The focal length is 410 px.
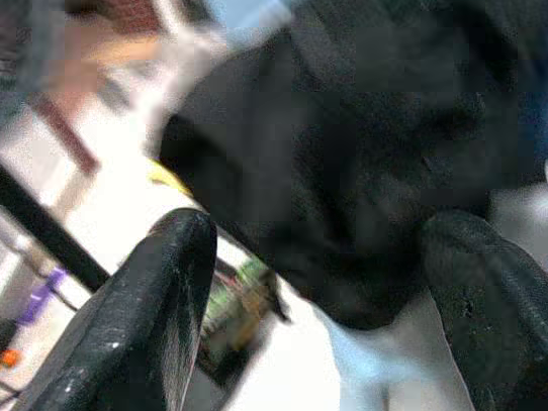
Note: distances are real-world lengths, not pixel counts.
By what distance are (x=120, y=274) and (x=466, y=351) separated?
0.216 feet

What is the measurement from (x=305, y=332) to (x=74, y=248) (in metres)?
0.438

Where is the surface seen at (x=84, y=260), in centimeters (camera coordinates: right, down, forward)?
(-26.5, 7.7, 58.3)

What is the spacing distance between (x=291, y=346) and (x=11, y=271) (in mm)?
652

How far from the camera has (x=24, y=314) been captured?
0.929m

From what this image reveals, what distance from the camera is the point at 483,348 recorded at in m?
0.071

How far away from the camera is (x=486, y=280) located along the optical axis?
70 millimetres

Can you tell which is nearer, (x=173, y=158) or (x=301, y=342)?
(x=173, y=158)

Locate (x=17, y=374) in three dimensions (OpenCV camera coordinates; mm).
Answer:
(-525, 347, 857)

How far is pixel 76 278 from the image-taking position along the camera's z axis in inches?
22.60

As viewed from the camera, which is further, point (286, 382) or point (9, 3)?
point (286, 382)

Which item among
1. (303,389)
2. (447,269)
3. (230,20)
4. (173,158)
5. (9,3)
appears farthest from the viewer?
(303,389)

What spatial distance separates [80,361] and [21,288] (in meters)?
1.058

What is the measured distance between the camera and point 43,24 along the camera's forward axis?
1.108ft

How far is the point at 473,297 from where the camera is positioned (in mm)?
74

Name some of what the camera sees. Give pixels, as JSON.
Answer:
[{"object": "black garment", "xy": [372, 144]}]

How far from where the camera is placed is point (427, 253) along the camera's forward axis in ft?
0.311

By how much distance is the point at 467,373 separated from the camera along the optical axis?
7.7 cm
